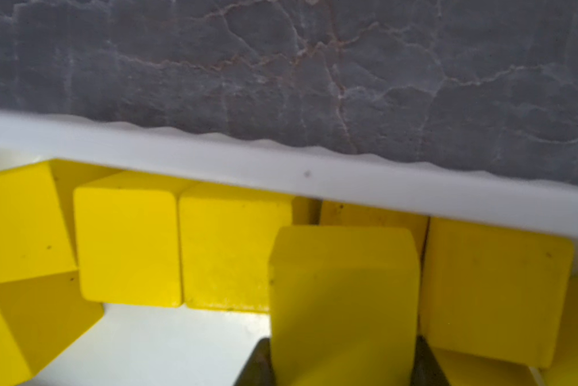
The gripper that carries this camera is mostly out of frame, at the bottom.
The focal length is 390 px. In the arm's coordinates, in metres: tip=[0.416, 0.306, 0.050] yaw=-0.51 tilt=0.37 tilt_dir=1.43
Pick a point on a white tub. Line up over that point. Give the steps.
White tub: at (319, 166)
Spot straight below the gripper: (337, 365)
Offset right in the picture ~ 0.002 m
Offset up in the picture ~ 0.052 m
Picture right, in the arm's axes = (cos(yaw), sin(yaw)) = (cos(-0.51), sin(-0.51)) = (0.873, -0.488)
Picture up, in the arm's axes = (-sin(yaw), cos(yaw)) = (0.488, 0.873)
Move = offset right * picture right + offset up * picture up = 0.002 * (0.873, -0.488) + 0.052 * (0.488, 0.873) = (0.027, 0.044) m
Goal = tip + move = (0.416, 0.306) + (0.027, 0.044) = (0.443, 0.350) m
Length of the move = sqrt(0.027**2 + 0.044**2) = 0.052 m
Lined up already (within 0.02 m)? 0.052 >= 0.02, so no
